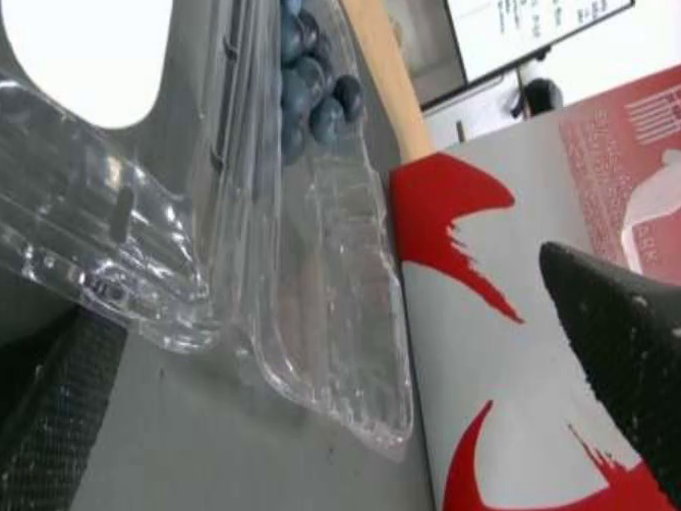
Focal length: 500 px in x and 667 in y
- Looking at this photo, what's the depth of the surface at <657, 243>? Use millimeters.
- 334 mm.
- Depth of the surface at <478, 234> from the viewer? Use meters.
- 0.395 m.
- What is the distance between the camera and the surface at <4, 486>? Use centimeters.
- 6.7 cm.
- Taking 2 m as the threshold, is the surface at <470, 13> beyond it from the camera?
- Yes.
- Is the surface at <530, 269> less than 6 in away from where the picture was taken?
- No.
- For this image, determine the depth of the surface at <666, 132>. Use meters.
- 0.365 m.
